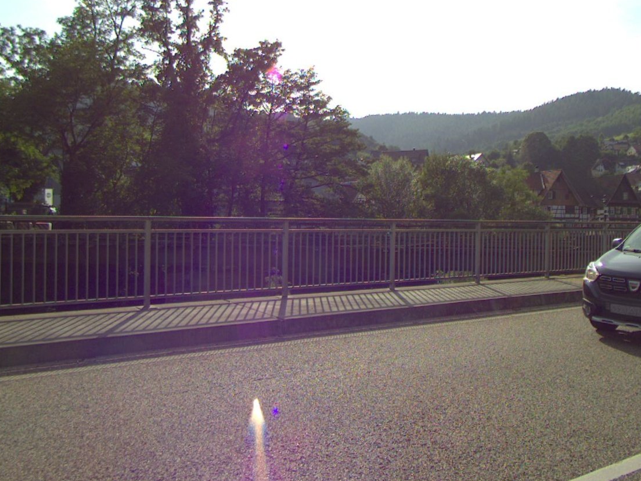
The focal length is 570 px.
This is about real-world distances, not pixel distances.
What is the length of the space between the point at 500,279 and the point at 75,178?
28.0m

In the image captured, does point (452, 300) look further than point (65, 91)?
No

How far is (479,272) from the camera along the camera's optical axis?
11.8m

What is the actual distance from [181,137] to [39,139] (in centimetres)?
970

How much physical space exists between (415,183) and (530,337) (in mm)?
61314

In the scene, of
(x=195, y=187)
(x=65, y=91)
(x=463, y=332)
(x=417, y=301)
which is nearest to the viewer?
(x=463, y=332)

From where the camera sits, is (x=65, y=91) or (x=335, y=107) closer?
(x=65, y=91)

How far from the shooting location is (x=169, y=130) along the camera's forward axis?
35.4m

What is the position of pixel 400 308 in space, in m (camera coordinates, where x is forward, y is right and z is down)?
(8.49, 1.15, 0.94)

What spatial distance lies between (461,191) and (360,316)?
193ft

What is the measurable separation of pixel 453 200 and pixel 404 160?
722 centimetres

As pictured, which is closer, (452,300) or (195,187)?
(452,300)

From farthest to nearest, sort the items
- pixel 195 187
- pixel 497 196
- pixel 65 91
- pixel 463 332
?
pixel 497 196, pixel 195 187, pixel 65 91, pixel 463 332

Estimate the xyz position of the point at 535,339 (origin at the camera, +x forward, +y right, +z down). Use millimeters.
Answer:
(7219, 2589, 1152)

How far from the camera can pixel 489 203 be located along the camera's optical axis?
6405 cm

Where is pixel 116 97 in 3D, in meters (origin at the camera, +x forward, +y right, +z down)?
(32.29, -11.92, -7.98)

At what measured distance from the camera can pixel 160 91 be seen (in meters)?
40.0

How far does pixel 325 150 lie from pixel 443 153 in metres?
32.8

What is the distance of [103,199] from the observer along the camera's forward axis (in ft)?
116

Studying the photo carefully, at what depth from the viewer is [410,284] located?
10.6 metres

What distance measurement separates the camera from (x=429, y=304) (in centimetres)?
885

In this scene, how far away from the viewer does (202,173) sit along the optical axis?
126 ft

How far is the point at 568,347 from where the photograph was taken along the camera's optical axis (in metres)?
6.79
